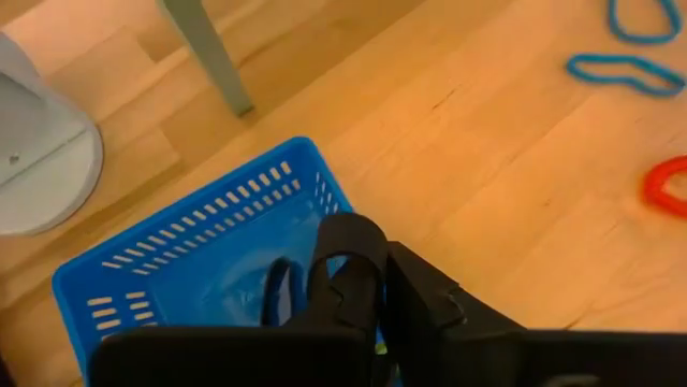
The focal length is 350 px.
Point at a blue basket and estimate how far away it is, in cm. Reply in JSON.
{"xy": [204, 253], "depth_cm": 23.0}
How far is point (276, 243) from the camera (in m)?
0.230
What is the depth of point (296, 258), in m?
0.228
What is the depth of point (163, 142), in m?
0.255
